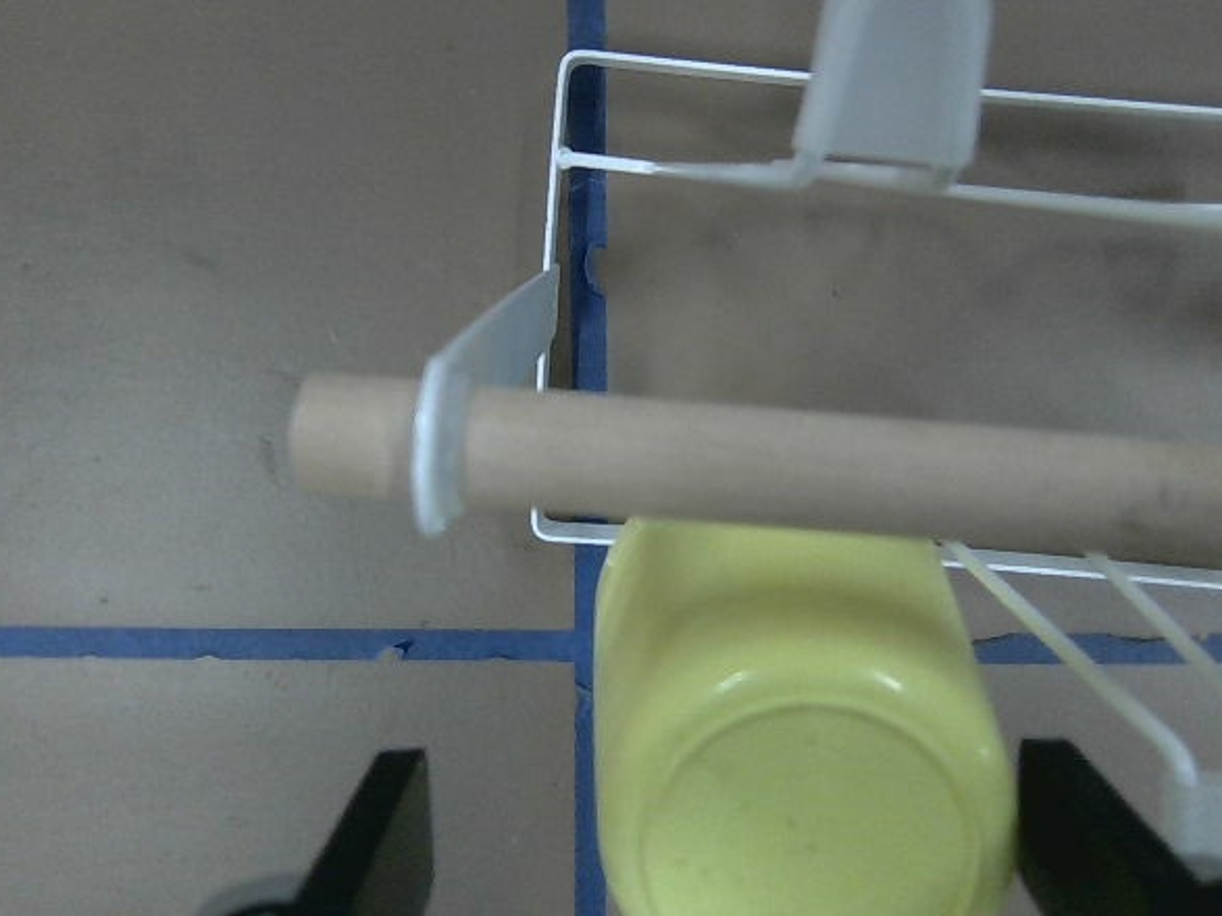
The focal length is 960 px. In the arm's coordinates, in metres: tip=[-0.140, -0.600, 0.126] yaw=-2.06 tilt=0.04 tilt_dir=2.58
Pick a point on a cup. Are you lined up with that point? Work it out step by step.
Cup: pixel (808, 748)
Where the gripper would land: (718, 772)
Offset right in the image ~ 0.010 m
Offset up in the image ~ 0.020 m
Image right, in the arm's axes = (cos(yaw), sin(yaw)) = (cos(-2.06), sin(-2.06)) = (-0.470, -0.883)
Image up, in the arm's axes = (-sin(yaw), cos(yaw)) = (0.883, -0.470)
Move = offset right * image right + offset up * image up = 0.010 * (-0.470, -0.883) + 0.020 * (0.883, -0.470) = (0.013, -0.018) m
Target = tip + move = (-0.140, -0.600) + (0.013, -0.018) = (-0.127, -0.618) m
Length of the move = sqrt(0.013**2 + (-0.018)**2) = 0.022 m
Lined up (within 0.02 m)? 0.022 >= 0.02, so no
